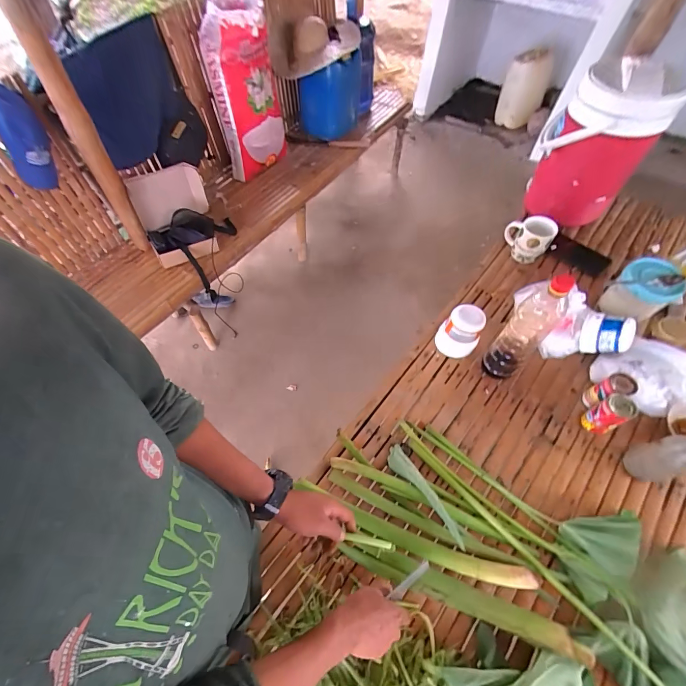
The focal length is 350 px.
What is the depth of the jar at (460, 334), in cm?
83.4
